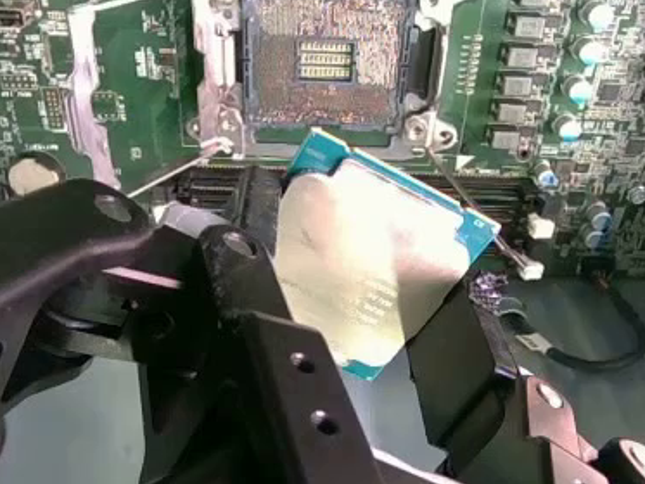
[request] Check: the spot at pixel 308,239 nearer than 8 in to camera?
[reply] Yes.
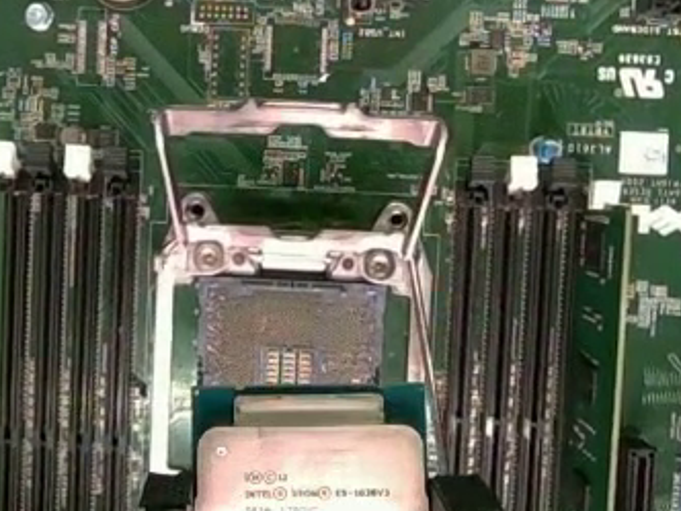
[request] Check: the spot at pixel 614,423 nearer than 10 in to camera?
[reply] Yes.
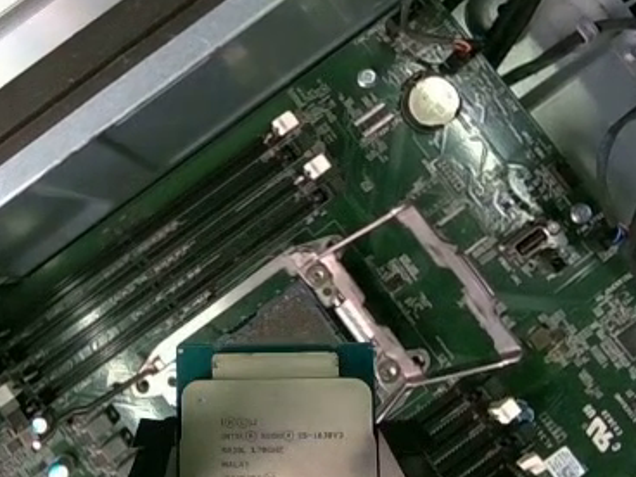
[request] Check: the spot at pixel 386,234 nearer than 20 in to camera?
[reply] Yes.
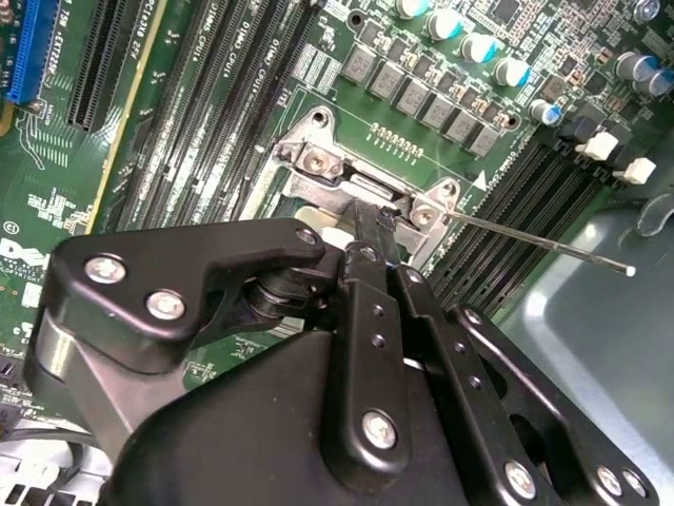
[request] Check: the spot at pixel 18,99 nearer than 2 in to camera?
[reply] No.
